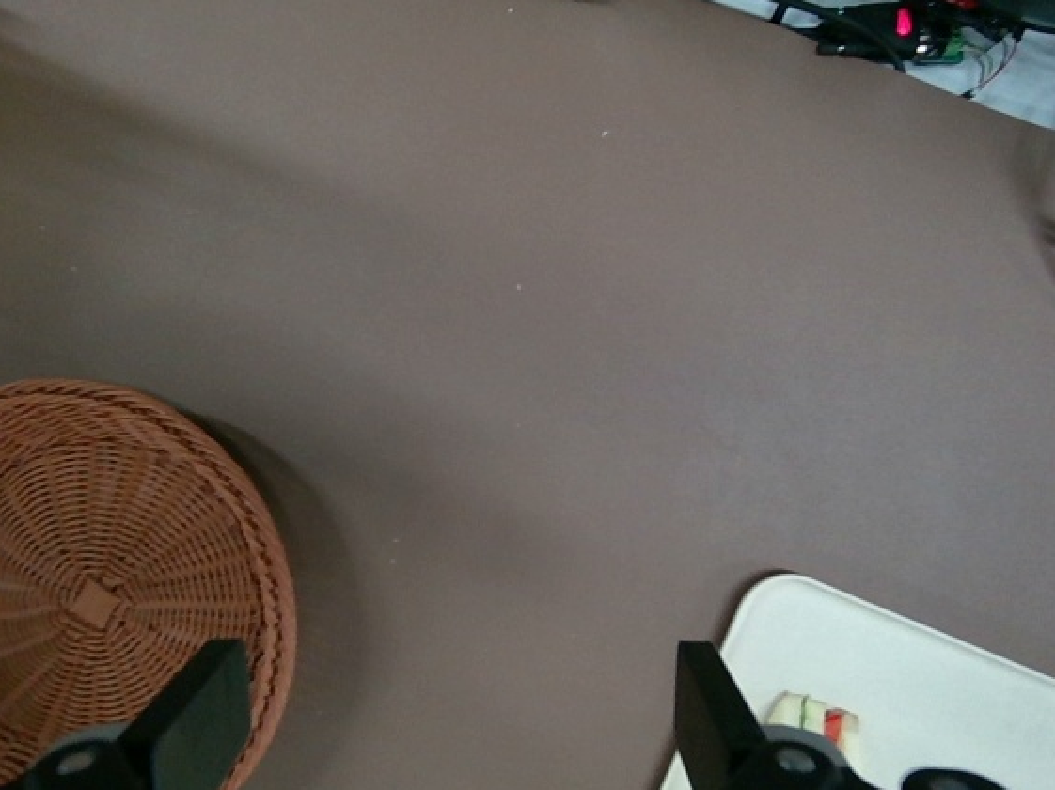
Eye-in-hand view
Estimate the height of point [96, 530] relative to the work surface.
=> 0.7 inches
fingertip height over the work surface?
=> 12.2 inches
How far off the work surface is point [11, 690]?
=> 0.6 inches
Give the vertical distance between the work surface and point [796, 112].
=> 0.0 inches
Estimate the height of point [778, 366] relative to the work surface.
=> 0.0 inches
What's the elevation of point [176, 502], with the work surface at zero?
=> 0.7 inches
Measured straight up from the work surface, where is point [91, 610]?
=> 0.7 inches
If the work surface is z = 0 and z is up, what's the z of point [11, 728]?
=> 0.7 inches
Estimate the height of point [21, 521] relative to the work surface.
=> 0.6 inches
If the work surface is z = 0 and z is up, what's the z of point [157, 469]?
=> 0.7 inches
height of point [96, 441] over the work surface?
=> 0.8 inches
